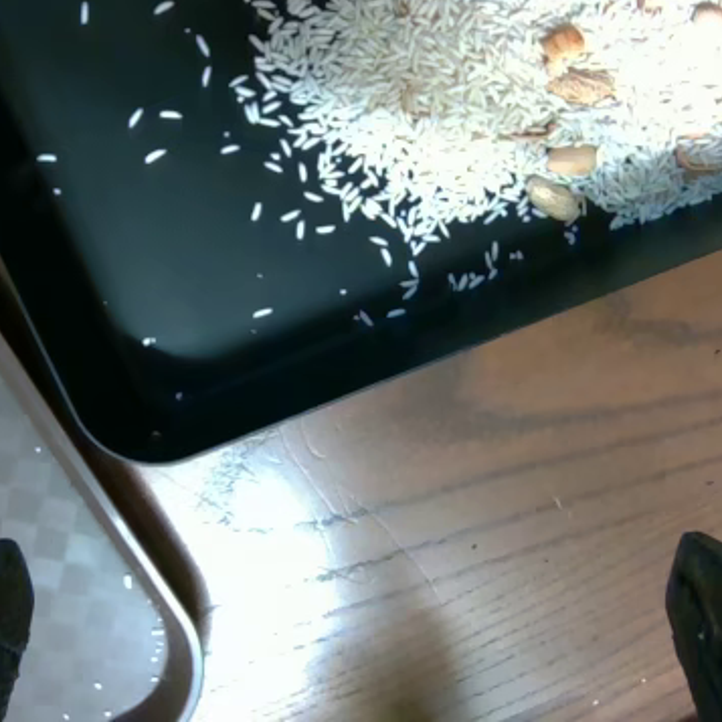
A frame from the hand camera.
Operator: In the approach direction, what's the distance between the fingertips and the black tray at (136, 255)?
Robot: 14.8 centimetres forward.
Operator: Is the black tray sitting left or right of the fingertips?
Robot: Hmm, left.
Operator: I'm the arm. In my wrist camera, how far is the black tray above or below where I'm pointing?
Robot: You need 0.8 centimetres up.
